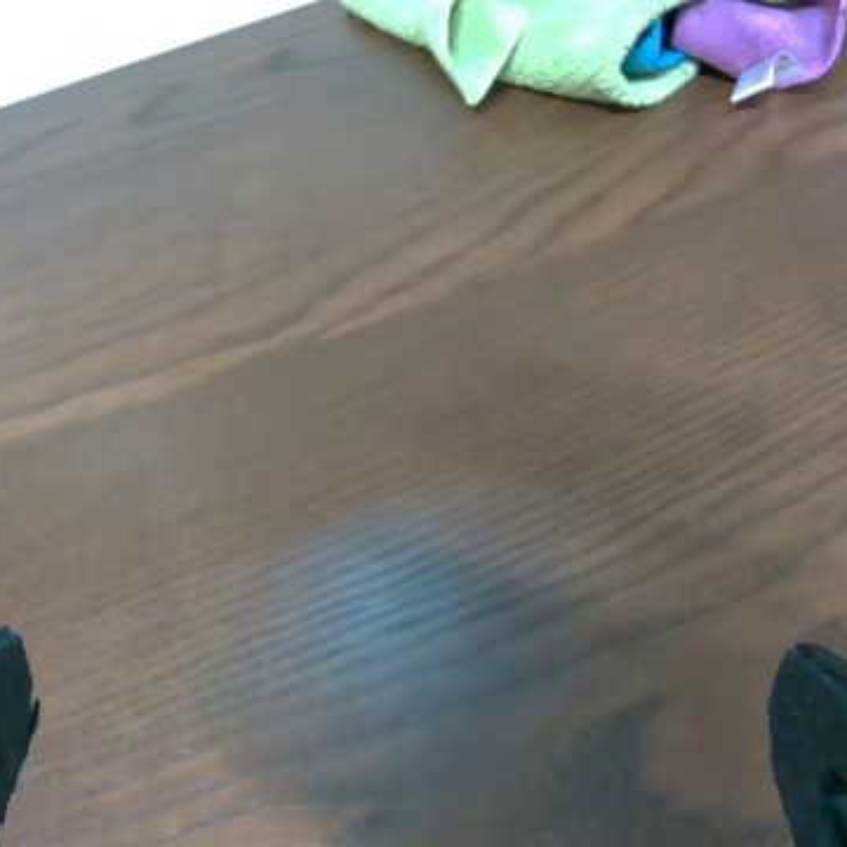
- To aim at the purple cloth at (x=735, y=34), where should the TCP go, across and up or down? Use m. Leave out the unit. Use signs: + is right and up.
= +0.160, +0.089
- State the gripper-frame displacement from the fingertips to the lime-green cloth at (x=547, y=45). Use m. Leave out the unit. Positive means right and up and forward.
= +0.074, +0.084, +0.356
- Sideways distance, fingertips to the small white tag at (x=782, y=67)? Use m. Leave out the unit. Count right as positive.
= +0.179
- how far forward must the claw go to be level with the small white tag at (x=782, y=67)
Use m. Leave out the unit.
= 0.322
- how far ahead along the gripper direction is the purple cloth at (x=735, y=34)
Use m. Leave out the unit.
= 0.335
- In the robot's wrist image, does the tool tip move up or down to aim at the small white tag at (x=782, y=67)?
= up
